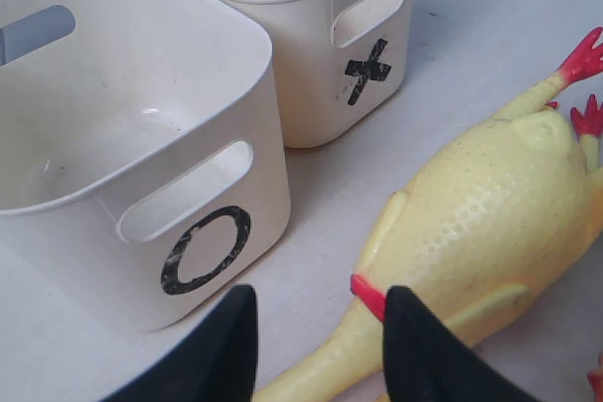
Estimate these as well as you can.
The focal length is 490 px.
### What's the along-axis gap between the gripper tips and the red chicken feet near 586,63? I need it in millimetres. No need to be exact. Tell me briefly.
Still 205 millimetres.

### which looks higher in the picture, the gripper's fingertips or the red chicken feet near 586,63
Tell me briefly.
The red chicken feet near 586,63 is higher in the picture.

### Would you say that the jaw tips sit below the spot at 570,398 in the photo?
No.

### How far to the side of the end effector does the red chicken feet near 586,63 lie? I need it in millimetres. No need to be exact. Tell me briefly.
Close to 161 millimetres to the right.

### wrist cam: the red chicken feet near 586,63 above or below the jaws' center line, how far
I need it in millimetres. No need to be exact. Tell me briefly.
Around 39 millimetres up, I think.

